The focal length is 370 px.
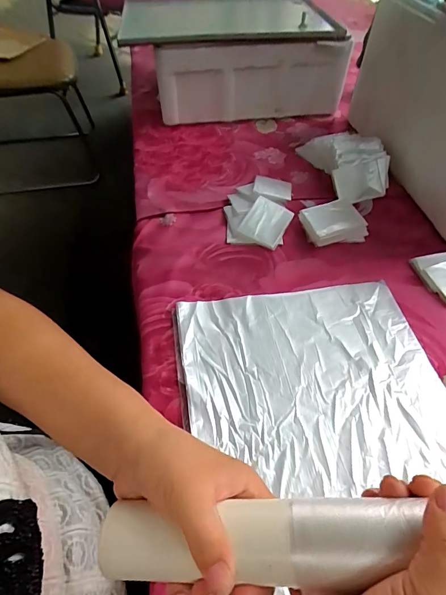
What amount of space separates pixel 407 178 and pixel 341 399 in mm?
407

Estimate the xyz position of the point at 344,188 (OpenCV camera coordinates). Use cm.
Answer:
(19.9, -17.7, 61.2)

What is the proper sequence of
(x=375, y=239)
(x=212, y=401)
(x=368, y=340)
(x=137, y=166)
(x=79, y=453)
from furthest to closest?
(x=137, y=166) > (x=375, y=239) > (x=368, y=340) > (x=212, y=401) > (x=79, y=453)

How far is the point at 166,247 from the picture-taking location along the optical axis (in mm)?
572

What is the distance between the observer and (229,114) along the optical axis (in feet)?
2.680

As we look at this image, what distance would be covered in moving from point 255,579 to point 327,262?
433 millimetres

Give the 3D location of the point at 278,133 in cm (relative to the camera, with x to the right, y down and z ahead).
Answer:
(11.4, -33.5, 76.3)

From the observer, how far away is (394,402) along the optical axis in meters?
0.418

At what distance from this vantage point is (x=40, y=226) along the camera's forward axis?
1618 mm

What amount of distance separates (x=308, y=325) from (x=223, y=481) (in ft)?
0.967

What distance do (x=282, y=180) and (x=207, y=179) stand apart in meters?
0.132

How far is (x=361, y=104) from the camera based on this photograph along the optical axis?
0.736m

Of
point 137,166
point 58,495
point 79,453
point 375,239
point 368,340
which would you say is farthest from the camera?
point 137,166

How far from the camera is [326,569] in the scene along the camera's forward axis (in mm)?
185

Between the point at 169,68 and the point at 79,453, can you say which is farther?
the point at 169,68

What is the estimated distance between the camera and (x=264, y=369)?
1.447 feet

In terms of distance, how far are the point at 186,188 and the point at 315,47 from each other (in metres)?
0.313

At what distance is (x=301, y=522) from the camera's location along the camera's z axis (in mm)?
196

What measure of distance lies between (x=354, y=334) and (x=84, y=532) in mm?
362

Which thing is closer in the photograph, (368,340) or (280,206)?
(368,340)

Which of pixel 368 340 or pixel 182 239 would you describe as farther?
pixel 182 239

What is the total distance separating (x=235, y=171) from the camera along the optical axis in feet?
2.283

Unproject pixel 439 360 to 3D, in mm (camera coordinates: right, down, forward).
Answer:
(264, 76, 457)
